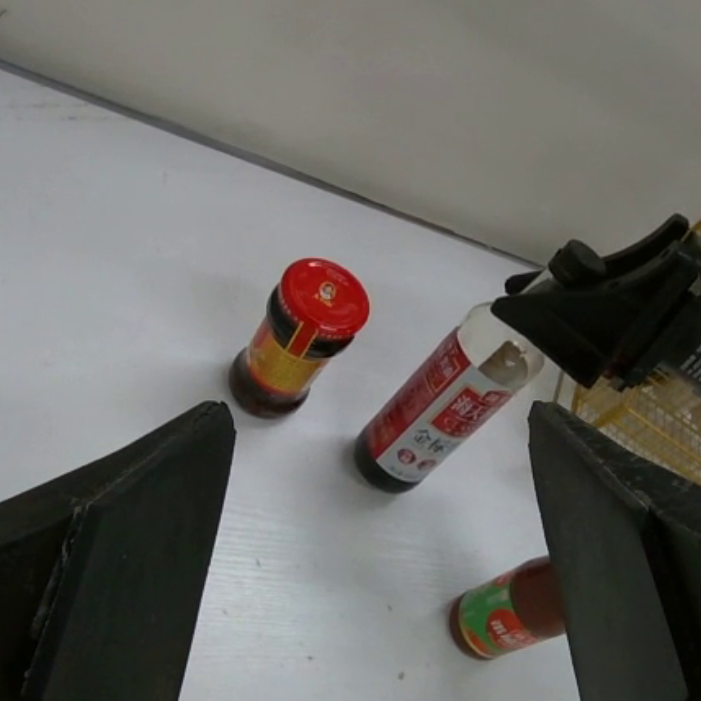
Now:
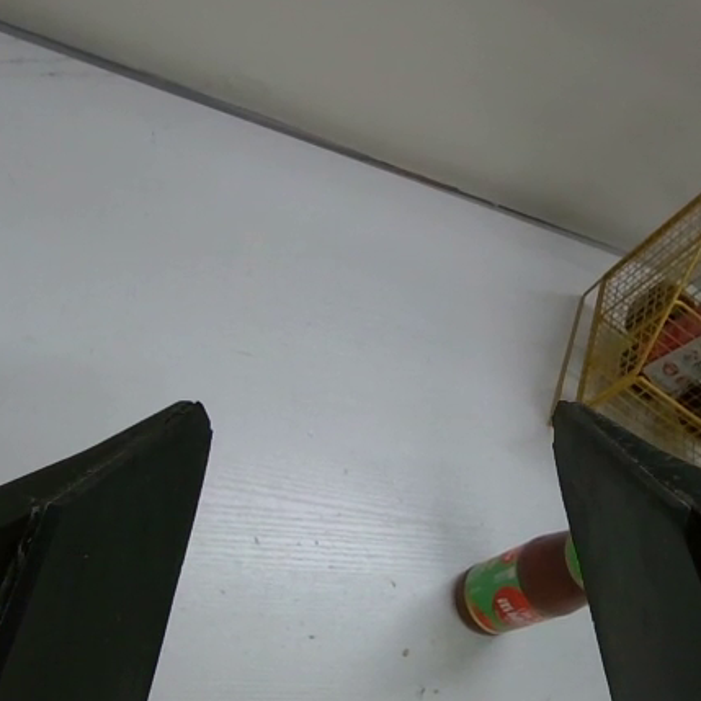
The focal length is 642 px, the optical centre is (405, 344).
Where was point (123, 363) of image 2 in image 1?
[133, 390]
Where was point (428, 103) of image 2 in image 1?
[425, 149]
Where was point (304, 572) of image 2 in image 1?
[304, 594]
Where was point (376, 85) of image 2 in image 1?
[376, 132]
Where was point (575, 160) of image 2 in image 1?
[564, 204]
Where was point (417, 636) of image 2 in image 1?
[413, 659]
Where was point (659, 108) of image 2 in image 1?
[642, 157]
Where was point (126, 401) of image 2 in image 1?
[135, 426]
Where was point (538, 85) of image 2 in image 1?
[528, 134]
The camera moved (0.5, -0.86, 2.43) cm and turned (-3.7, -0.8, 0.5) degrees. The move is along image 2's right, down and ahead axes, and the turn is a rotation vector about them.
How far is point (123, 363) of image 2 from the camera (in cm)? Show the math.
Same point in image 1: (133, 390)
Lens distortion: small
Corrected for the turn = (133, 390) rotated by (3.7, 0.8, -0.5) degrees = (144, 351)
Disparity in x = 144 - 123 = 21 px
Pixels from centre = 144 - 405 = -261 px
Depth = (focal length * move right - pixels from centre * move ahead) / disparity = (642 * 0.5 - (-261) * 2.43) / 21 = (321 - (-634.23)) / 21 = 955.23 / 21 = 45.5 cm
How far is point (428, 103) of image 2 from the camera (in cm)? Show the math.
Same point in image 1: (425, 149)
Lens distortion: small
Corrected for the turn = (425, 149) rotated by (3.7, 0.8, -0.5) degrees = (433, 102)
Disparity in x = 433 - 428 = 5 px, too small to triangulate
Depth by eye ~ 67.9 cm
